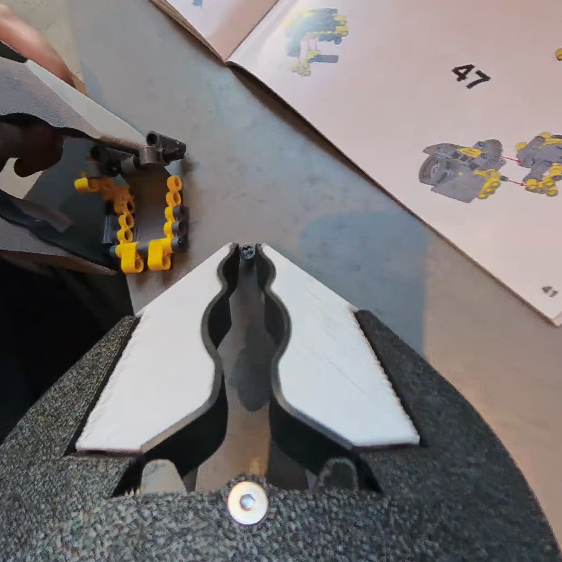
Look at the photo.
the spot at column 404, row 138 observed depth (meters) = 0.141
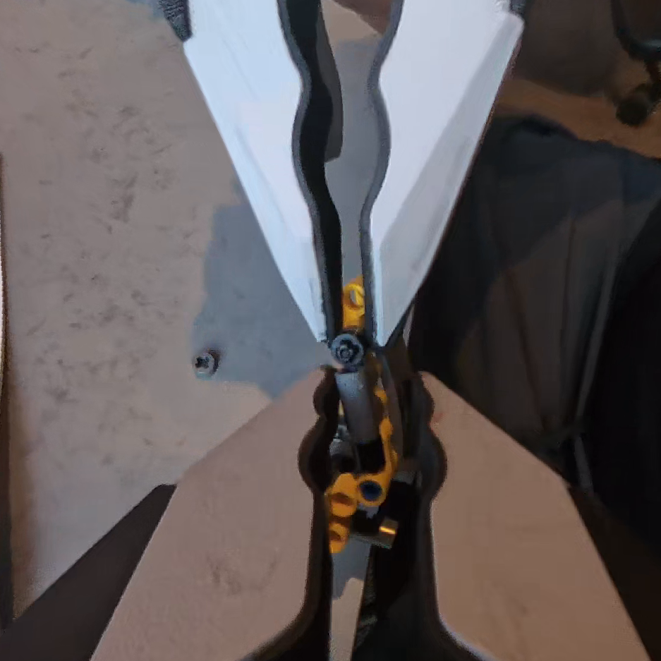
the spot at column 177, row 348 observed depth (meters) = 0.196
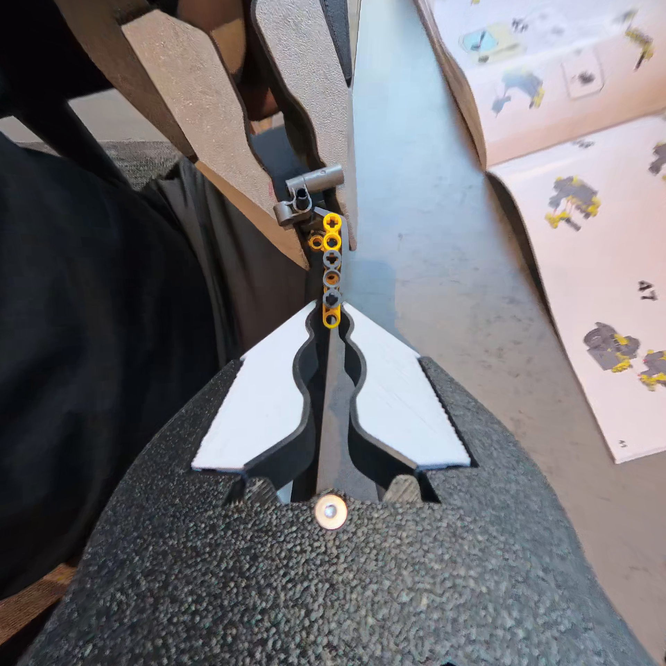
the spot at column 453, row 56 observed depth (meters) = 0.176
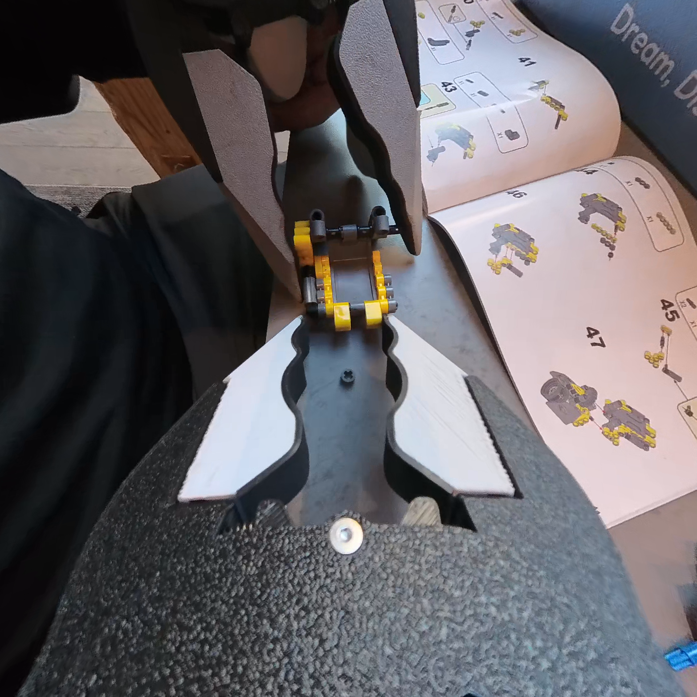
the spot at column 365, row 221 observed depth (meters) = 0.177
